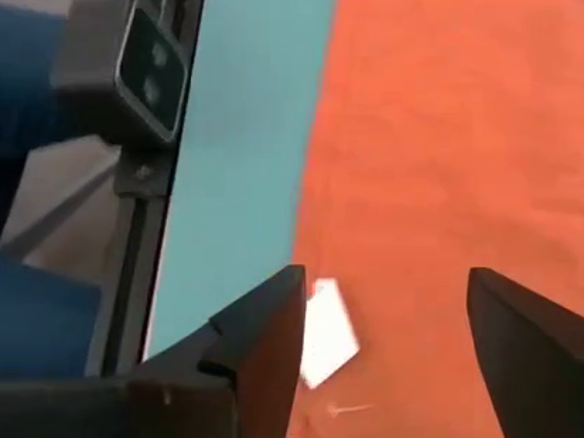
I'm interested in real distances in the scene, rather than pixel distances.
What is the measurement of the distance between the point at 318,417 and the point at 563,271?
4.16 inches

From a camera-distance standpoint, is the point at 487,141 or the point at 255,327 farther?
the point at 487,141

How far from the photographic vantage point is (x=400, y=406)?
16.0 cm

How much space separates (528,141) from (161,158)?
0.15m

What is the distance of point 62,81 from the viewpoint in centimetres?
15.5

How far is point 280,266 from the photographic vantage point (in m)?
0.18

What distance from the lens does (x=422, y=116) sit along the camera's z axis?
7.83 inches

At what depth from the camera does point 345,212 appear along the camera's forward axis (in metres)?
0.19

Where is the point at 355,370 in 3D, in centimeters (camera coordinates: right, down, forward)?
(2.3, 5.5, 16.7)

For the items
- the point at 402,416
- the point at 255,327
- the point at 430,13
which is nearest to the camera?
the point at 255,327

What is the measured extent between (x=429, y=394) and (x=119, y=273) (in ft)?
0.41

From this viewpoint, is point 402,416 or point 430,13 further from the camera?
point 430,13

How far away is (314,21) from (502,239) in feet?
0.45

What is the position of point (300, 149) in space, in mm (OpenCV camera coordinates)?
(4, -30, 201)

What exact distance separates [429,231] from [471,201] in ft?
0.07

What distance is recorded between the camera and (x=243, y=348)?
69 mm

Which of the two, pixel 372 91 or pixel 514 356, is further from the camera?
pixel 372 91

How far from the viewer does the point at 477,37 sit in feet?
0.68

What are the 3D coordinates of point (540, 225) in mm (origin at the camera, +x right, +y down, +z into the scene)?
(98, 3, 172)

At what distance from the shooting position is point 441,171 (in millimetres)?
188

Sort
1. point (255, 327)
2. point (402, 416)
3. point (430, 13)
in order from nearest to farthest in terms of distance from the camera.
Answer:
point (255, 327) < point (402, 416) < point (430, 13)

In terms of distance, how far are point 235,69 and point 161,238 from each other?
0.278 ft

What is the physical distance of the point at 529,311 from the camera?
0.08 metres
